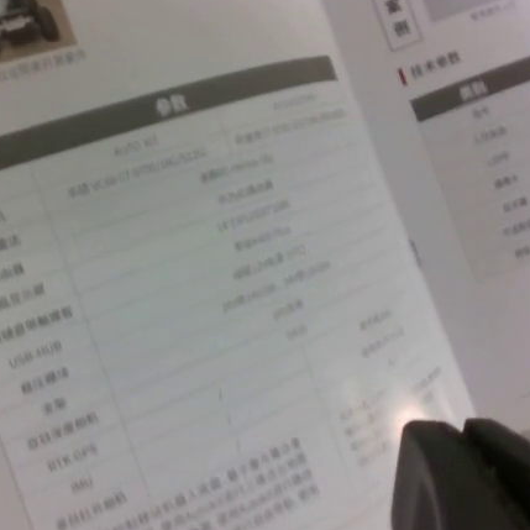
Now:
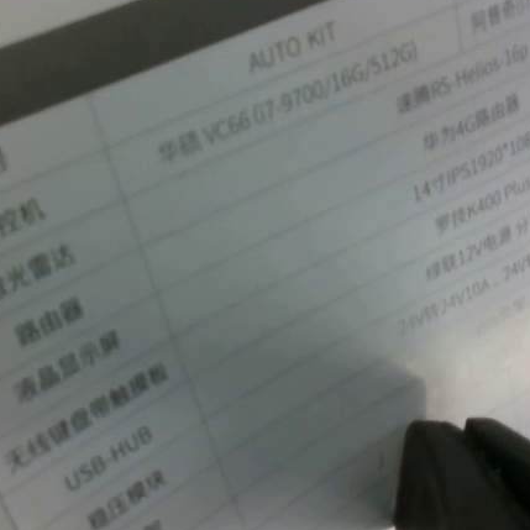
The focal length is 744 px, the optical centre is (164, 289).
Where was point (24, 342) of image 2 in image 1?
out of view
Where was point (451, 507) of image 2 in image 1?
on the gripper
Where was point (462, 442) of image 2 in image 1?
on the gripper
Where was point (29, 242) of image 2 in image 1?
out of view
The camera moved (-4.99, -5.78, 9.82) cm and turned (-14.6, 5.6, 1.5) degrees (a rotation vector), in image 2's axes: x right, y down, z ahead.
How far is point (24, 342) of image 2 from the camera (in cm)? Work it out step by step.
Match in image 1: out of view, so can't triangulate
Estimated depth ≈ 9.2 cm
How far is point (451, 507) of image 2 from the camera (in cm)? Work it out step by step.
Match in image 1: it moves with the camera, so can't triangulate
Estimated depth ≈ 8.5 cm
